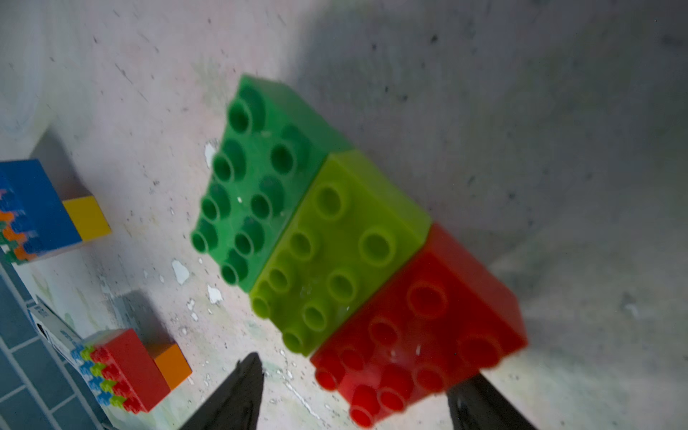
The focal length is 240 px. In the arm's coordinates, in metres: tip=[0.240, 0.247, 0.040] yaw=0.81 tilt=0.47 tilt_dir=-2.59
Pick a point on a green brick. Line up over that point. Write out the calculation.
Green brick: at (357, 229)
Going straight down, the gripper lands at: (348, 359)
Offset right in the image: about 0.007 m
Offset up in the image: about 0.056 m
Image right, in the arm's axes = (cos(yaw), sin(yaw)) = (cos(0.81), sin(0.81)) = (0.689, 0.724)
Image up, in the arm's axes = (-sin(yaw), cos(yaw)) = (-0.724, 0.689)
Move = offset right * image right + offset up * image up = 0.007 * (0.689, 0.724) + 0.056 * (-0.724, 0.689) = (-0.036, 0.044) m
Goal = tip + move = (0.240, 0.247) + (-0.036, 0.044) = (0.204, 0.291) m
Length of the move = sqrt((-0.036)^2 + 0.044^2) = 0.057 m
Lined up before the move (within 0.02 m)? 0.057 >= 0.02, so no
